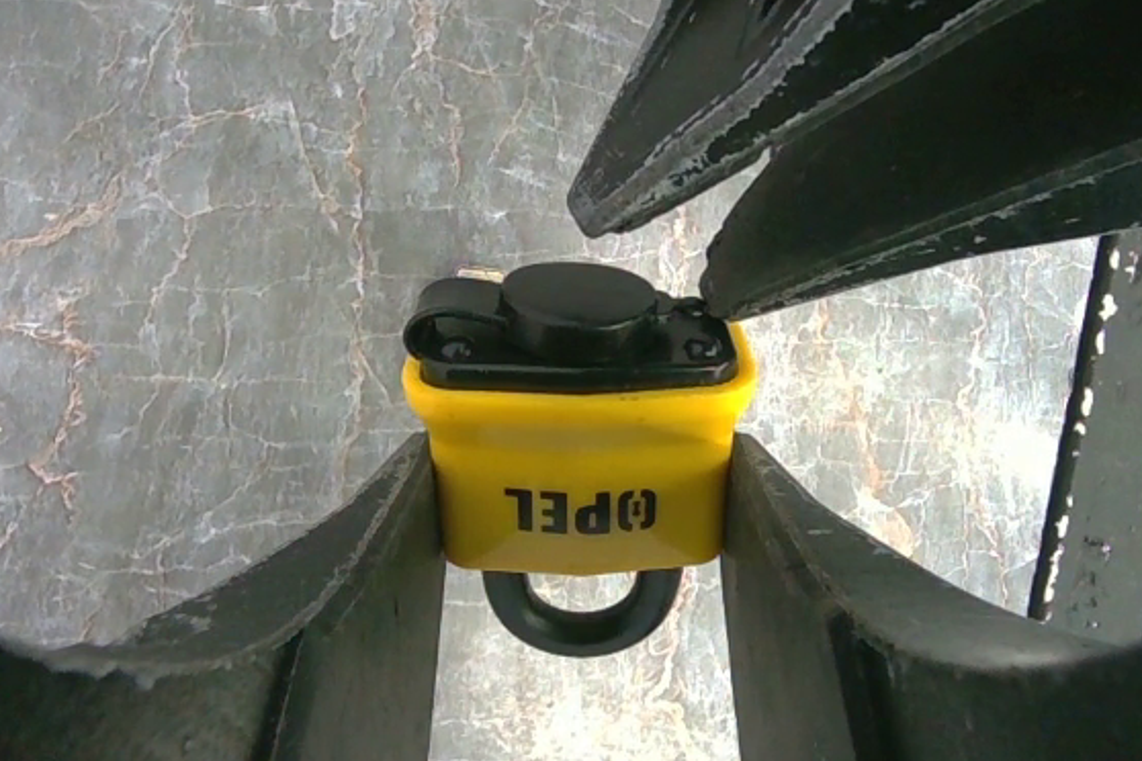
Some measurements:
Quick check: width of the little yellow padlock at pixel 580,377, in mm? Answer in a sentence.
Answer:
The physical width of the little yellow padlock at pixel 580,377 comes out to 41 millimeters.
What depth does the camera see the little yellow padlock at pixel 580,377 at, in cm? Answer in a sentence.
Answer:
The little yellow padlock at pixel 580,377 has a depth from the camera of 11.9 centimeters.
